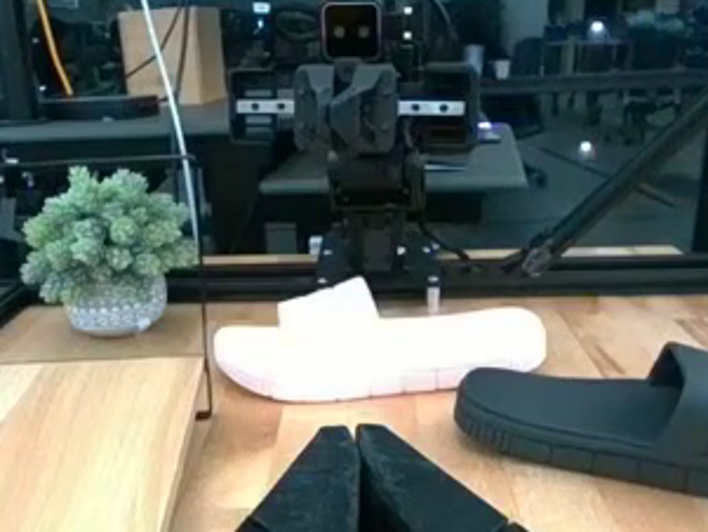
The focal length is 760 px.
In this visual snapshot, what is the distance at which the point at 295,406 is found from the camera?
0.54 metres

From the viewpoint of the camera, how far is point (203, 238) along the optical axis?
3.655 ft

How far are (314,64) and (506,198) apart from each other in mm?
524

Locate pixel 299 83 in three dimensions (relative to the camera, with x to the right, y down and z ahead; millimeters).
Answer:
(-41, -133, 572)

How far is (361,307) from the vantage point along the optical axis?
1.847 feet

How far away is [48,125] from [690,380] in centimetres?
100.9

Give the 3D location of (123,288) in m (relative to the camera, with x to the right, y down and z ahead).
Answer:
(-0.198, 0.019, 0.639)

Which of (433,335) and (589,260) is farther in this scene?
(589,260)

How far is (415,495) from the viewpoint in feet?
0.26

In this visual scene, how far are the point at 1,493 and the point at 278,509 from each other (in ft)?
1.11

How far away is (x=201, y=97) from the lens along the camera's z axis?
1.36m

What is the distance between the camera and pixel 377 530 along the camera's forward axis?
3.24 inches

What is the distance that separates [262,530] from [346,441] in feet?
0.09

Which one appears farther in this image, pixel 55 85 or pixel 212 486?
pixel 55 85

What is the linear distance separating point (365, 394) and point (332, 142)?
19.2cm

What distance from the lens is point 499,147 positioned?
1.22 meters

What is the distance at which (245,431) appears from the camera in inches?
19.88

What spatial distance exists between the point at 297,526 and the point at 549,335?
62.3cm

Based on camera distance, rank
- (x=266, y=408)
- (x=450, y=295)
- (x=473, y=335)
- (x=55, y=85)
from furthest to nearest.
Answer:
(x=55, y=85), (x=450, y=295), (x=473, y=335), (x=266, y=408)

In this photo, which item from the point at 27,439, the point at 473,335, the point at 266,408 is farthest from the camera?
the point at 473,335

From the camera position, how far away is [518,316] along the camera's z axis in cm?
62.1

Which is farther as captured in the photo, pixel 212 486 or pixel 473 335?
pixel 473 335

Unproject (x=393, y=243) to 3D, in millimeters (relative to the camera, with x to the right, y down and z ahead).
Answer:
(37, -21, 762)
